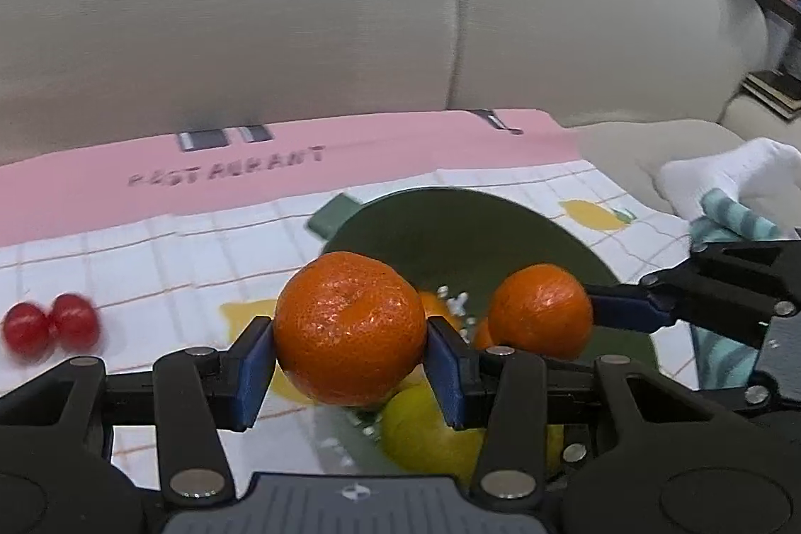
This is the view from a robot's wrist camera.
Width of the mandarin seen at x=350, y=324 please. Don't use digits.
Four centimetres
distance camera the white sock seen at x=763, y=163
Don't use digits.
Fifty-one centimetres
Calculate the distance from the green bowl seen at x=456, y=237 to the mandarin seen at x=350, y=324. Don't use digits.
Twenty-one centimetres
